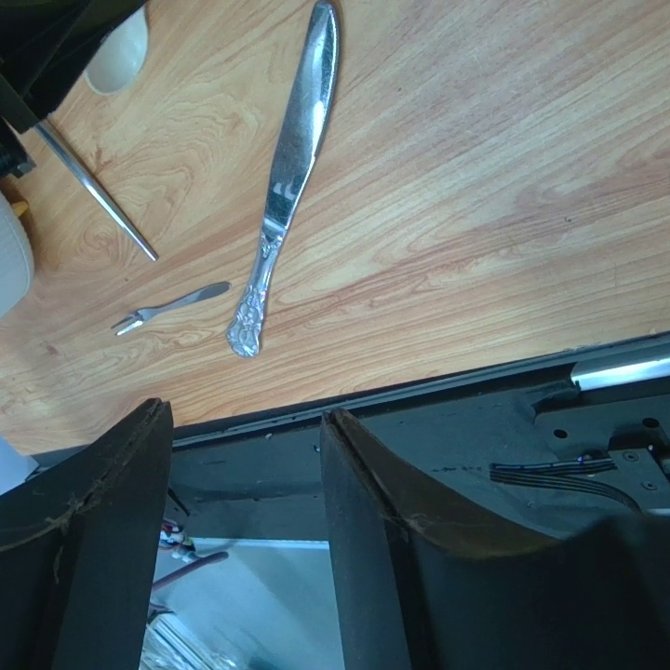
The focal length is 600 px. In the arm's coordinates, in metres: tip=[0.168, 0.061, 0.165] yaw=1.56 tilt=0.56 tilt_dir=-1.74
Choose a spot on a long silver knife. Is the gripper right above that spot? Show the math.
Long silver knife: at (304, 124)
Going straight down, the gripper lands at: (447, 139)
Error right in the picture ≈ -0.063 m
Error up in the picture ≈ -0.008 m (measured parallel to the ground, though from here the point appears above the landing spot)
Picture right, in the arm's axes = (cos(yaw), sin(yaw)) = (cos(1.56), sin(1.56)) = (0.011, 1.000)
Picture up, in the arm's axes = (-sin(yaw), cos(yaw)) = (-1.000, 0.011)
Move = error right · picture right + error up · picture up = -0.063 · (0.011, 1.000) + (-0.008) · (-1.000, 0.011) = (0.007, -0.063) m
New position = tip + move = (0.168, 0.061) + (0.007, -0.063) = (0.175, -0.002) m
Length of the move = √(0.007² + (-0.063)²) = 0.063 m
Lined up (within 0.02 m)? 0.063 ≥ 0.02, so no
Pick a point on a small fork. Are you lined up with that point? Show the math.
Small fork: at (213, 289)
Going straight down, the gripper lands at: (447, 139)
Error right in the picture ≈ -0.122 m
Error up in the picture ≈ -0.135 m
Picture right, in the arm's axes = (cos(yaw), sin(yaw)) = (cos(1.56), sin(1.56)) = (0.011, 1.000)
Picture up, in the arm's axes = (-sin(yaw), cos(yaw)) = (-1.000, 0.011)
Move = error right · picture right + error up · picture up = -0.122 · (0.011, 1.000) + (-0.135) · (-1.000, 0.011) = (0.134, -0.123) m
New position = tip + move = (0.168, 0.061) + (0.134, -0.123) = (0.302, -0.062) m
Length of the move = √(0.134² + (-0.123)²) = 0.182 m
Lined up (within 0.02 m)? 0.182 ≥ 0.02, so no
